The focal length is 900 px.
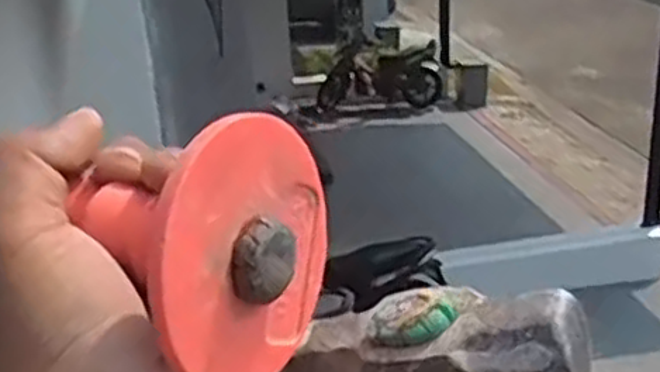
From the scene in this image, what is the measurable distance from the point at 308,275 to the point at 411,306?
1.37 inches

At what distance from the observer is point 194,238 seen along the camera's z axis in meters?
0.232

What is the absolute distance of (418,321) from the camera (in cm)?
26.7

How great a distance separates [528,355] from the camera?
253 millimetres

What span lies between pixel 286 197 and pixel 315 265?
0.029 m

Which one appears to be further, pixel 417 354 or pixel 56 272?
pixel 417 354

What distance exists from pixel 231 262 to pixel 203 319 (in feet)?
0.056

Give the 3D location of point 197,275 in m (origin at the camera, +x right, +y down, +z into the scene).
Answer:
(-0.034, 0.023, 0.235)

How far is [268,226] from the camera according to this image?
0.250m

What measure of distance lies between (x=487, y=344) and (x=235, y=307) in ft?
0.242

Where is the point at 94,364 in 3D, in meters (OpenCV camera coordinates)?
(-0.057, 0.044, 0.227)

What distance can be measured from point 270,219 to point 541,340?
0.277ft

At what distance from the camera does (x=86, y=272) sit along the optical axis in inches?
9.53

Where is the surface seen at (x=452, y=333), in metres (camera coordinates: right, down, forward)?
(0.037, 0.044, 0.266)

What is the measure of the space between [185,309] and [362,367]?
0.221ft

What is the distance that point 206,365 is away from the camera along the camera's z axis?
24.1cm

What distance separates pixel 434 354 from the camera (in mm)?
261

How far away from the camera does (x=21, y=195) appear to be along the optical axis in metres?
0.255

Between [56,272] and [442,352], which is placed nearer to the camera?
[56,272]

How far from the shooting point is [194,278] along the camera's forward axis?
0.767 feet
